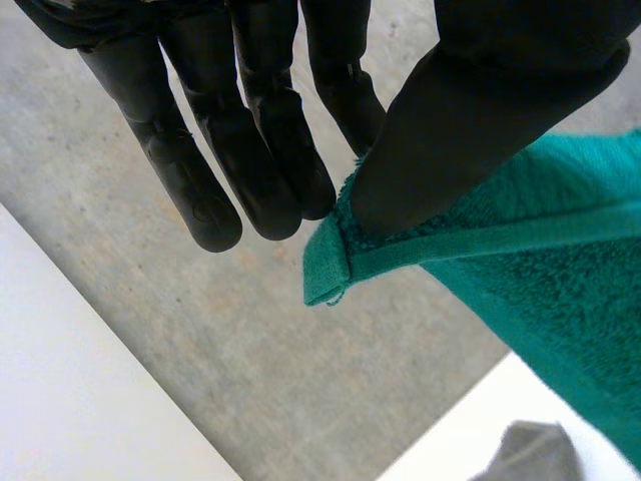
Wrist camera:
The z-distance from the camera to the point at x=109, y=203 is 716 mm.
The range from the camera to the point at x=501, y=422 is 547 mm.
The distance from the camera to the point at x=351, y=458 is 688 mm.
In the depth comparison of the point at x=578, y=437 and the point at x=336, y=157, the closer one is the point at x=578, y=437.
